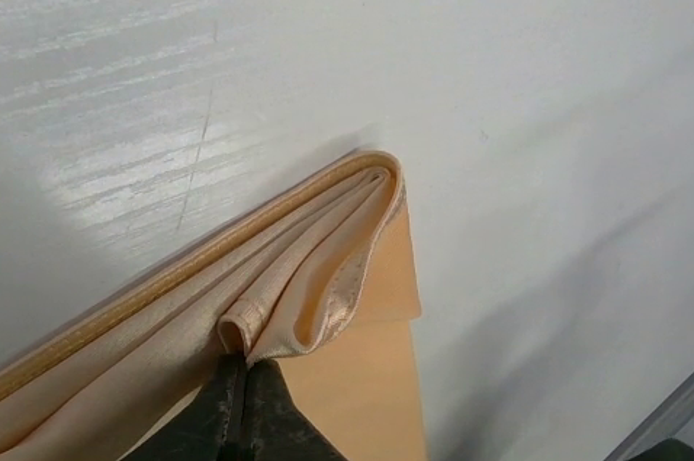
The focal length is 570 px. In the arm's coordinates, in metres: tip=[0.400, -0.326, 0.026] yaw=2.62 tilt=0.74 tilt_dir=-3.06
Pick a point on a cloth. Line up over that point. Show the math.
Cloth: at (305, 284)
Going straight down, the gripper lands at: (227, 347)
Gap right in the image: about 0.015 m
Gap up in the image: about 0.019 m
Image right, in the arm's axes = (cos(yaw), sin(yaw)) = (cos(2.62), sin(2.62)) = (-0.867, 0.498)
Image up, in the arm's axes = (-sin(yaw), cos(yaw)) = (-0.498, -0.867)
Move = gap right * image right + gap up * image up = 0.015 * (-0.867, 0.498) + 0.019 * (-0.498, -0.867) = (-0.022, -0.009) m
Goal = tip + move = (0.400, -0.326) + (-0.022, -0.009) = (0.378, -0.335) m
Distance to move = sqrt((-0.022)^2 + (-0.009)^2) = 0.024 m
Lined up to begin with (within 0.02 m)? 0.024 >= 0.02, so no
